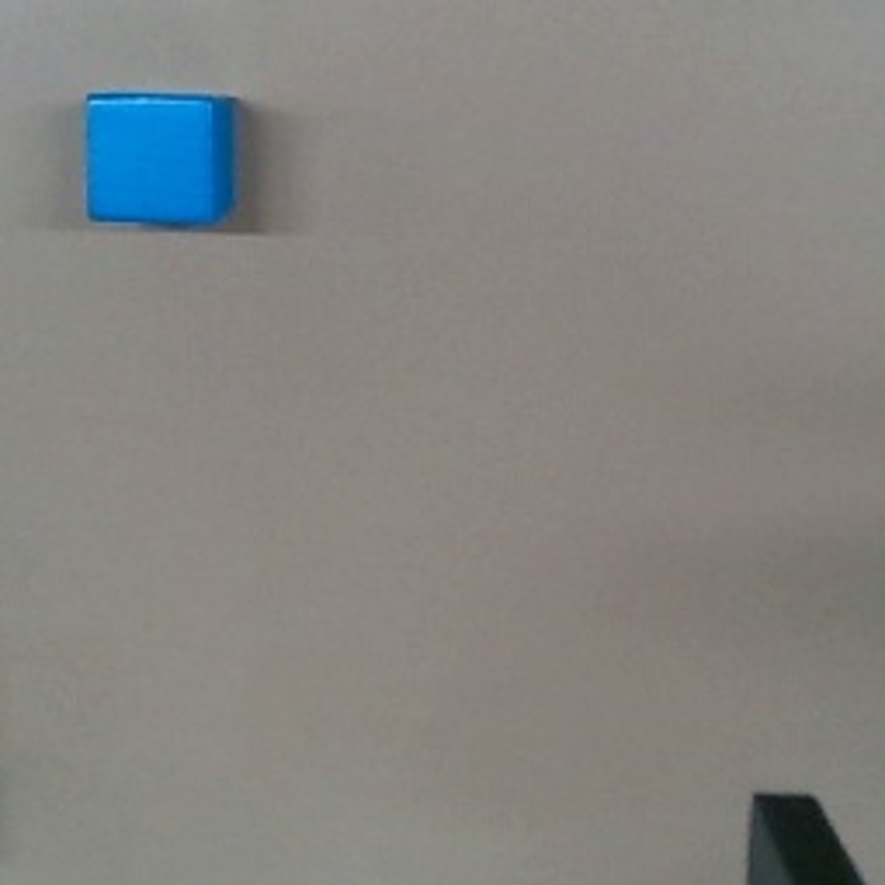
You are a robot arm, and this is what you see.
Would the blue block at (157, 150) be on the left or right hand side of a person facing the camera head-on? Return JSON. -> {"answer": "right"}
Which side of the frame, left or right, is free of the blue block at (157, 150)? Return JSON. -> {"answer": "right"}
